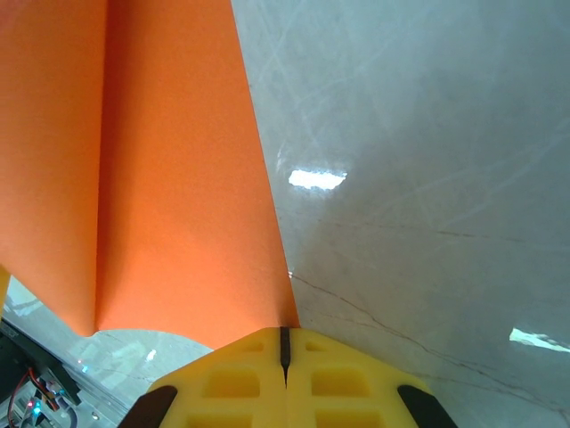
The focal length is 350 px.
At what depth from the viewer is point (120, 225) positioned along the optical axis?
4.18 inches

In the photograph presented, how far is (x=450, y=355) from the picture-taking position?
6.7cm

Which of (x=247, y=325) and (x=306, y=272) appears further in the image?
(x=247, y=325)

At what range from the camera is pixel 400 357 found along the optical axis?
2.92 inches

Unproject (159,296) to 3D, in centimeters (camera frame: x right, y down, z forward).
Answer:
(-4.2, 2.8, 12.1)

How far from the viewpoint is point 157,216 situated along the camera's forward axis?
0.09m

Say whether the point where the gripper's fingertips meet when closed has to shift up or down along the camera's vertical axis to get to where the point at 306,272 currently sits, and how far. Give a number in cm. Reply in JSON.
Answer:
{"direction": "up", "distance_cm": 2.3}

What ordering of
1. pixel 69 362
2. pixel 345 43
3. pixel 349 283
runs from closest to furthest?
pixel 345 43 → pixel 349 283 → pixel 69 362

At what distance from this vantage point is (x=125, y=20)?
6.4 centimetres

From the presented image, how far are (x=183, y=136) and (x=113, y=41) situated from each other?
22 millimetres

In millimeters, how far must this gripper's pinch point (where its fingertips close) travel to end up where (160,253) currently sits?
45

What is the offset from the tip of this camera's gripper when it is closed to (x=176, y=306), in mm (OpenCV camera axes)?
(-37, -4, 26)

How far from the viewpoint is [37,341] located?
0.34 meters

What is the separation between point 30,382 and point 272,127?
0.49 meters

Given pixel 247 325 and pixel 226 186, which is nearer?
pixel 226 186

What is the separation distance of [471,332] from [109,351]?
0.20m

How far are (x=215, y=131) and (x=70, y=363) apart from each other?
0.33 metres

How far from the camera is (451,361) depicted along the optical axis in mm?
67

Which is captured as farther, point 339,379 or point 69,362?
point 69,362

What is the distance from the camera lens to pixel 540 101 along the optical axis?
39 millimetres

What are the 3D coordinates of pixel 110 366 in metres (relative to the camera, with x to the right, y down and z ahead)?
(-0.109, 0.097, 0.223)

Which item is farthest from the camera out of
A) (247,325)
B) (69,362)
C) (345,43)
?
(69,362)

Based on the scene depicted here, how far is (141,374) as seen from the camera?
0.19 meters

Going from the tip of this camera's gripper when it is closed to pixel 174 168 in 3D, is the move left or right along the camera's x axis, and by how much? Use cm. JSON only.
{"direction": "left", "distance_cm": 2.6}

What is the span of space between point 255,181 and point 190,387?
40 mm

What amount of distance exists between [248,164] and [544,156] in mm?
47

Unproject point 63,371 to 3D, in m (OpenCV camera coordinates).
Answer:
(-0.217, 0.156, 0.347)
